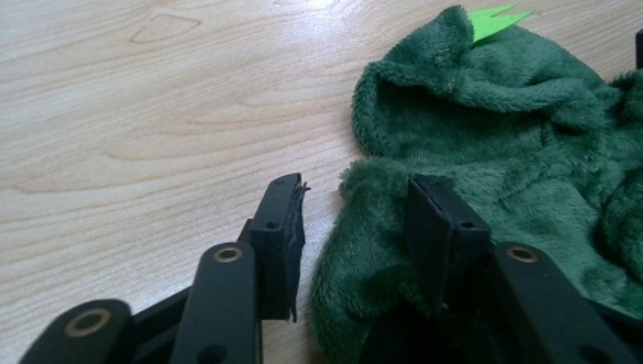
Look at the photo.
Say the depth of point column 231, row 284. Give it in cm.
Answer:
5.9 centimeters
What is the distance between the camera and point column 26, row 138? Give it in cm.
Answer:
12.1 centimeters
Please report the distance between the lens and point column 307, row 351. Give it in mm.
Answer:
104 millimeters
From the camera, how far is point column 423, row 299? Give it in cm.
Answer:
7.7 centimeters
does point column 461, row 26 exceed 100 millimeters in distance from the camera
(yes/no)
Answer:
yes
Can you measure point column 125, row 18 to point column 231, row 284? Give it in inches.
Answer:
5.8 inches
